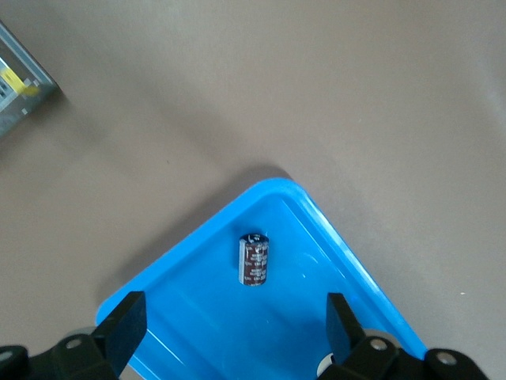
The Euclidean distance from the gripper fingertips to the small dark cylindrical capacitor is 5.4 inches.
